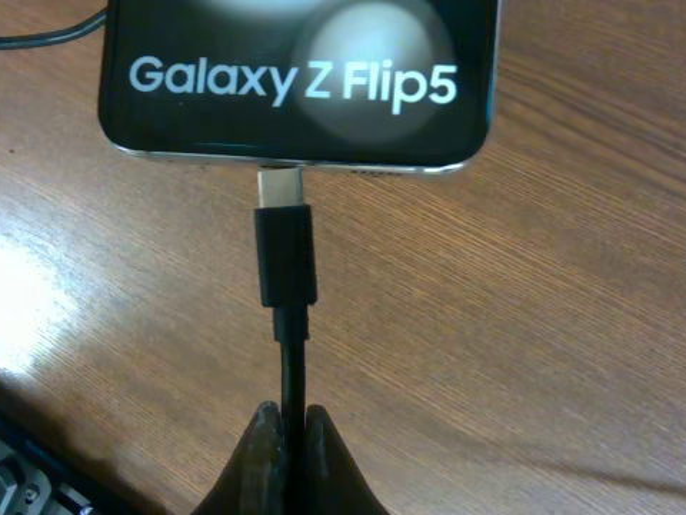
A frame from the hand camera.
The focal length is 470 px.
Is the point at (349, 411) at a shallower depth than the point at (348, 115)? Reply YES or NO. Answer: NO
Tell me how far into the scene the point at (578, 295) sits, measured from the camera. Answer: The camera is separated from the point at (578, 295) by 27.3 centimetres.
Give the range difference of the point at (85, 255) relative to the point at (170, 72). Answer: Along the optical axis, the point at (85, 255) is offset behind the point at (170, 72) by 22.6 centimetres.
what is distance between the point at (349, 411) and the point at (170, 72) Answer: From the point at (349, 411) to the point at (170, 72) it is 23.8 centimetres.
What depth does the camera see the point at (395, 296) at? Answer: From the lens, the point at (395, 296) is about 28.4 centimetres away.
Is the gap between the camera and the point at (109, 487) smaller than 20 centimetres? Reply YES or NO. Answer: NO
